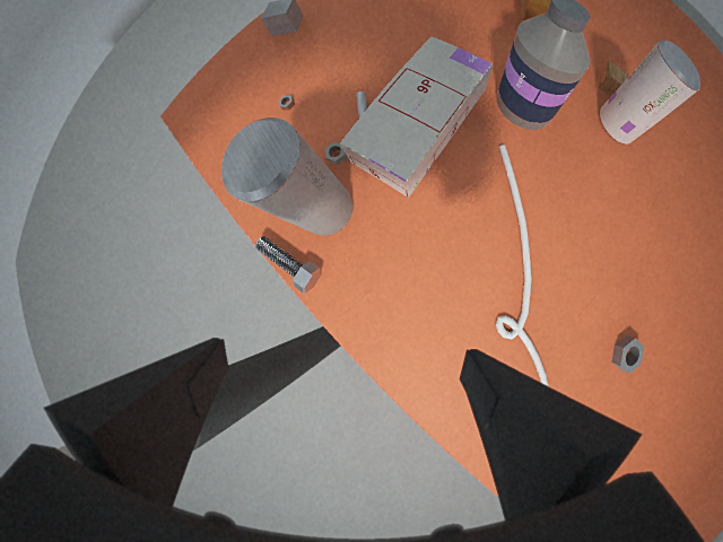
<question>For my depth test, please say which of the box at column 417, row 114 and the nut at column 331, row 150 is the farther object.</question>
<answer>The nut</answer>
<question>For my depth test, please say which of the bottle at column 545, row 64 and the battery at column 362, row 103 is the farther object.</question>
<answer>The battery</answer>
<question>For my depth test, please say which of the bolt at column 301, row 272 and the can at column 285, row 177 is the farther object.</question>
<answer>The bolt</answer>
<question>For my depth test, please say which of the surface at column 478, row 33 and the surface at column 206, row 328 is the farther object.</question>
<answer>The surface at column 206, row 328</answer>
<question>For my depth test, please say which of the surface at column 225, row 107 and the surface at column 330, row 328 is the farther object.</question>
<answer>The surface at column 225, row 107</answer>
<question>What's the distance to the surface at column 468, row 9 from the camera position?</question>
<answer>0.254 m</answer>
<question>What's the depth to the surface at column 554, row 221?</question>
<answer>0.233 m</answer>
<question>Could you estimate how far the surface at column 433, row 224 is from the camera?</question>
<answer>0.257 m</answer>
